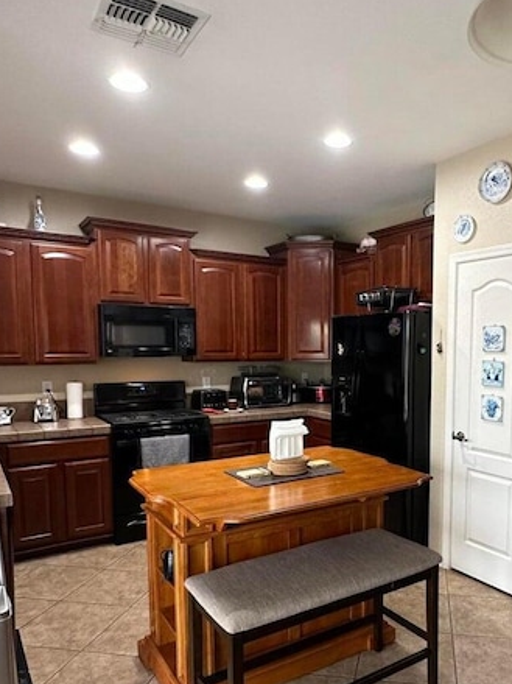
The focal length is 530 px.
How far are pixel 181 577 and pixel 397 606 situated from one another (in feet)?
4.97

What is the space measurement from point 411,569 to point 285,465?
2.44 ft

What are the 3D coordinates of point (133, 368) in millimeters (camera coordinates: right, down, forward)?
(-1036, 275, 4975)

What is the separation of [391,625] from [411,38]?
2.74 m

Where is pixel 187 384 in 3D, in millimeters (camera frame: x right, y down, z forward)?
(-595, 436, 5202)

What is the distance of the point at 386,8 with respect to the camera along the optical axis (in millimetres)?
1984

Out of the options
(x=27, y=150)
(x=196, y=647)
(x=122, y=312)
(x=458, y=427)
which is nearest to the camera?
(x=196, y=647)

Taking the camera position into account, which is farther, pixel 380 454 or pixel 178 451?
pixel 178 451

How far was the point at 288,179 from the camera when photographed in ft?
13.6

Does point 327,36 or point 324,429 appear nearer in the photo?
point 327,36

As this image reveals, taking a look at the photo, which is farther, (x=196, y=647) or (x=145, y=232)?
(x=145, y=232)

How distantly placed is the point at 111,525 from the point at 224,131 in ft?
9.48

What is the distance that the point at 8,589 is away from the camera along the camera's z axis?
2.35m

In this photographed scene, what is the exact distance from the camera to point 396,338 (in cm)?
357

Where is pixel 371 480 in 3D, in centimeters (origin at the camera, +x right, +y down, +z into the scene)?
(53, 63, 228)

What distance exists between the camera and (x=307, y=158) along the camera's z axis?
3647 millimetres

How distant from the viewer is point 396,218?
4.87 meters

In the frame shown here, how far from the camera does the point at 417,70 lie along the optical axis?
2.38 metres

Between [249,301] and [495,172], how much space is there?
8.72 ft

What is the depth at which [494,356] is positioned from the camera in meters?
3.00

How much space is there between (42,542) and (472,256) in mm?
3528

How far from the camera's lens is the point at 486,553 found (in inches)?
119

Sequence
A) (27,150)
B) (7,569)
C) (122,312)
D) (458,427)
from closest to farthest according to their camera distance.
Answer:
(7,569), (458,427), (27,150), (122,312)
